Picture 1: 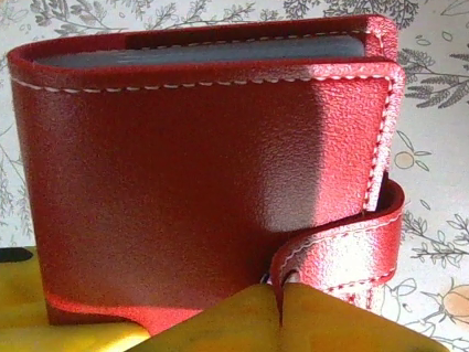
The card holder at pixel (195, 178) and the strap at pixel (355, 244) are 3.8 cm apart.
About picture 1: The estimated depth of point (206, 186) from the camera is 8.3 cm.
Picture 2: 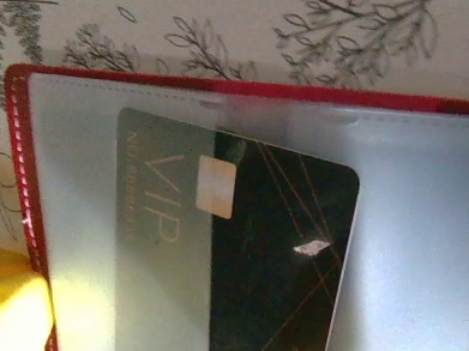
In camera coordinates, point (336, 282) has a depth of 9.0 cm.
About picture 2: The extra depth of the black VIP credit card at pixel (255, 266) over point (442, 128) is 2.1 cm.
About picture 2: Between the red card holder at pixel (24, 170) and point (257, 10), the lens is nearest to point (257, 10).
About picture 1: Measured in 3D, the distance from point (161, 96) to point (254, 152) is 2.0 cm.
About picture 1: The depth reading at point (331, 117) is 7.9 cm.
